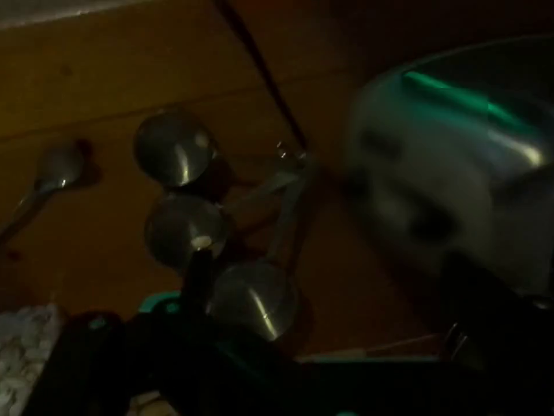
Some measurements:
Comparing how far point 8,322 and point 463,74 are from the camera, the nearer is point 463,74.
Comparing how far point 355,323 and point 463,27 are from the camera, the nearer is point 463,27.
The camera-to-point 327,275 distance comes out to 43.6 cm.
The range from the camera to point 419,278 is 45.4 cm.
